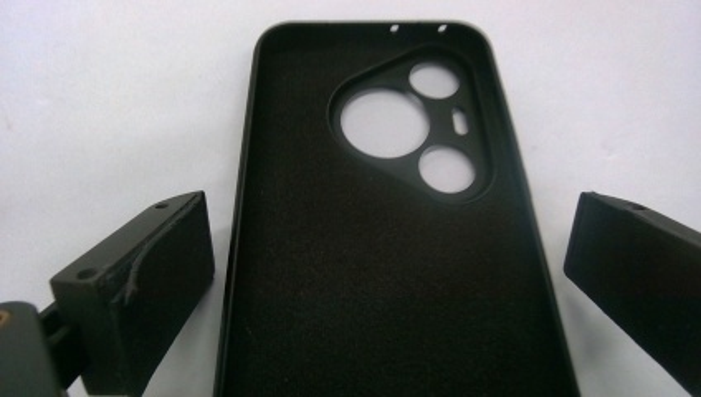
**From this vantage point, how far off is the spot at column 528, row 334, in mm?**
90mm

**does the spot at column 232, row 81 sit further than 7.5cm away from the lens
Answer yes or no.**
yes

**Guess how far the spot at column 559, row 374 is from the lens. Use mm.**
86mm

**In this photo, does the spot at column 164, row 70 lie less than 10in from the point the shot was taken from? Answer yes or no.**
yes

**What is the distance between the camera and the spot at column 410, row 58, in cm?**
12.9cm

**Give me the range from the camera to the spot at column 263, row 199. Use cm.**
10.4cm

